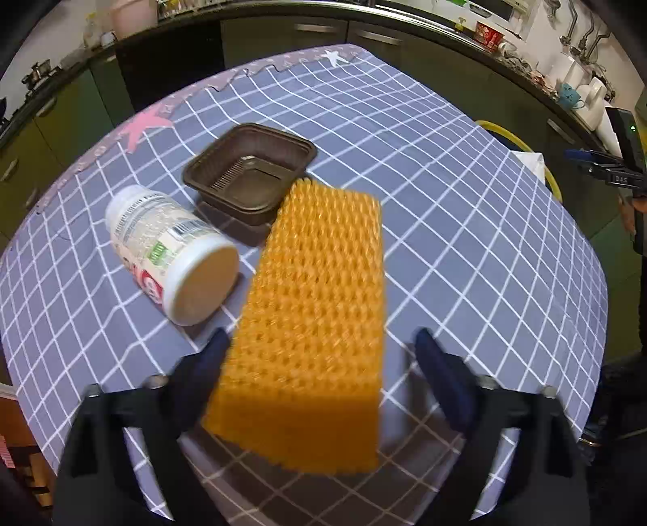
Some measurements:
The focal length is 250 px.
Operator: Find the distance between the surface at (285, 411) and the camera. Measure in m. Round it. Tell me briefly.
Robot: In camera coordinates, the surface at (285, 411) has a depth of 0.08m.
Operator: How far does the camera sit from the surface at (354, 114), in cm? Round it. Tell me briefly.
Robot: From the viewpoint of this photo, the surface at (354, 114) is 22cm away.
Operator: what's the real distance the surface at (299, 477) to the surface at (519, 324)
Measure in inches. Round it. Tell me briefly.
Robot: The distance from the surface at (299, 477) to the surface at (519, 324) is 7in.
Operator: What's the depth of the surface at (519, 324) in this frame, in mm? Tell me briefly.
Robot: The range from the camera to the surface at (519, 324) is 136mm.
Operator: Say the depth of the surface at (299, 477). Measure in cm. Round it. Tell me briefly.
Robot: The distance from the camera to the surface at (299, 477) is 9cm.
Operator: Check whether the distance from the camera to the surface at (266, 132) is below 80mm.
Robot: No
